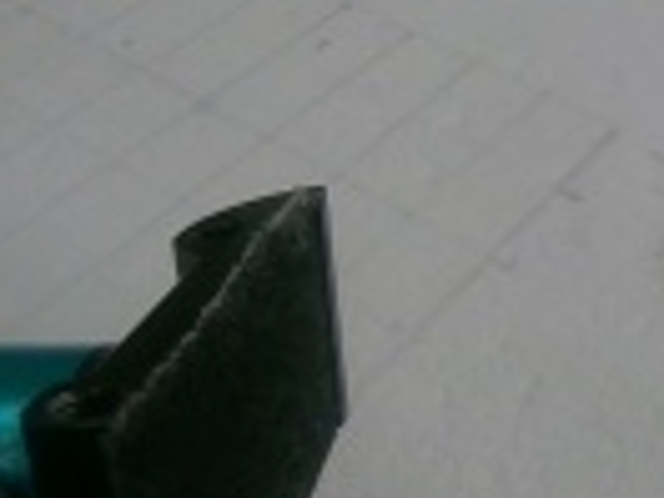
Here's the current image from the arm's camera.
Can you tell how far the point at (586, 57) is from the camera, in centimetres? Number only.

25.5

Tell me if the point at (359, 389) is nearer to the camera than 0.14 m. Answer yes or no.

no

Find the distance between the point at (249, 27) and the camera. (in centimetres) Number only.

27.4

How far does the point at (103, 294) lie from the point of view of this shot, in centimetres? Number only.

22.0

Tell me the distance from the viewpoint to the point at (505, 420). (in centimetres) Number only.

19.0

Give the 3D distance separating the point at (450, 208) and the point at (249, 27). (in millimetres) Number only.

78

